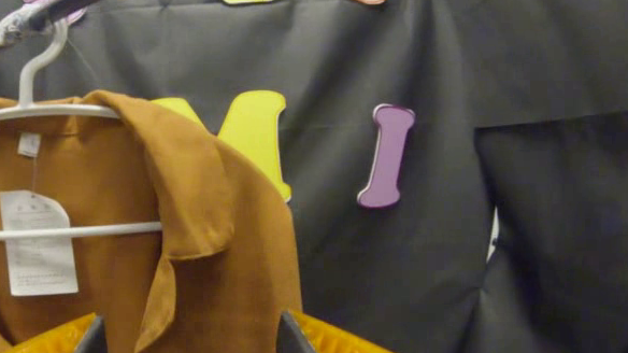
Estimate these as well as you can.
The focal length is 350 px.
In camera coordinates, the brown collared shirt at pixel (197, 283) has a depth of 0.227m.
The camera sees the surface at (332, 287) at a depth of 0.842m.
The actual distance between the surface at (210, 178) and the brown collared shirt at pixel (197, 283) is close to 0.089m.
